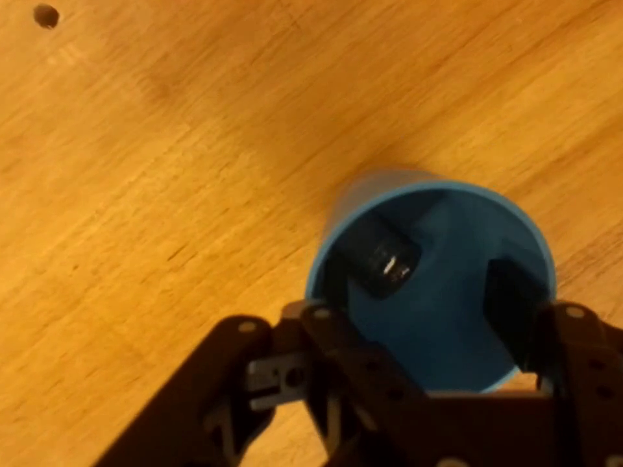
distance from camera to the spot at pixel (182, 107)?
[1] 3 cm [2] 11 cm [3] 22 cm [4] 6 cm

[3] 22 cm

Tell me the distance between the camera and the short dark cylinder @ (379, 255).
[1] 14 cm [2] 10 cm [3] 29 cm [4] 20 cm

[4] 20 cm

What depth does the camera see the spot at pixel (466, 102) at?
[1] 39 cm [2] 21 cm

[2] 21 cm

i need the depth for the spot at pixel (277, 93)
[1] 6 cm [2] 11 cm [3] 21 cm [4] 3 cm

[3] 21 cm

The spot at pixel (347, 390) — depth?
[1] 30 cm [2] 5 cm [3] 17 cm [4] 9 cm

[4] 9 cm

distance from camera to the spot at pixel (427, 115)?
[1] 21 cm [2] 14 cm

[1] 21 cm

Need depth of the spot at pixel (23, 152) from the camera.
[1] 60 cm [2] 37 cm [3] 98 cm [4] 22 cm

[4] 22 cm

What distance separates the spot at pixel (119, 138) from the camera?
[1] 40 cm [2] 22 cm

[2] 22 cm

